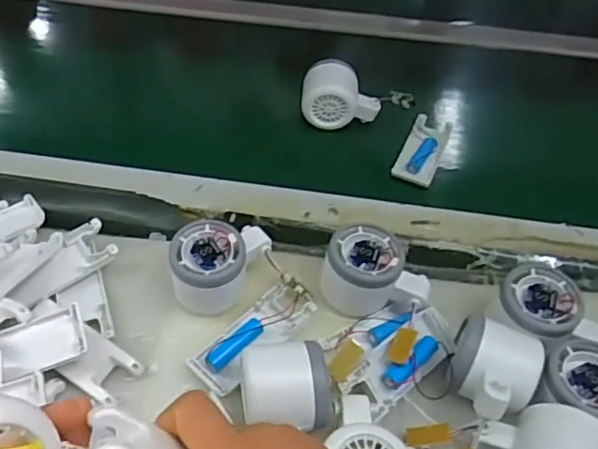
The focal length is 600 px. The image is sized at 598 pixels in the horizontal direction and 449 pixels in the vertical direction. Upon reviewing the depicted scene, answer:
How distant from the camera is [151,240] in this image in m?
0.52

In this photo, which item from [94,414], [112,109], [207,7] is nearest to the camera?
[94,414]

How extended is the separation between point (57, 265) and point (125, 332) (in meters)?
0.08

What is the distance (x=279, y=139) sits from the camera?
1.35 metres

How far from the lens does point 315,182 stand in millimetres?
1329

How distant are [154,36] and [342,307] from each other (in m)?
1.01

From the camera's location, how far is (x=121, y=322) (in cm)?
46.7

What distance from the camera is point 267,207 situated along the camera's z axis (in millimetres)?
571

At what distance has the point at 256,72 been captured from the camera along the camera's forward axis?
1.31 meters

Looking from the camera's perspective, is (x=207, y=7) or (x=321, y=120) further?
(x=207, y=7)

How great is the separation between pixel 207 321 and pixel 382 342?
136mm

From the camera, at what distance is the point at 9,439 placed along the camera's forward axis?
8.05 inches

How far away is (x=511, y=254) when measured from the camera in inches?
21.76

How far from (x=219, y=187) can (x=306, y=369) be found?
0.813ft

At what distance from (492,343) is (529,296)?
6.1 cm

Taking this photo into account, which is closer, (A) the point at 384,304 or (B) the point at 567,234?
(A) the point at 384,304

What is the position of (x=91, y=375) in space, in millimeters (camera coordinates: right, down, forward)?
(-151, 110, 427)

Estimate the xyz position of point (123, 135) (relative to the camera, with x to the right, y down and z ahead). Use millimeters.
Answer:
(-426, -215, 1423)

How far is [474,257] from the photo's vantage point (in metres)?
0.55

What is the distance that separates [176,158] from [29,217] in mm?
968

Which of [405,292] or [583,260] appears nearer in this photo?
[405,292]

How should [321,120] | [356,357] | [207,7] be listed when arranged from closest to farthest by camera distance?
[356,357] < [321,120] < [207,7]

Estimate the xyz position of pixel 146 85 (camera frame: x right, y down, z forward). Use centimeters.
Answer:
(-35.4, -32.3, 136.9)
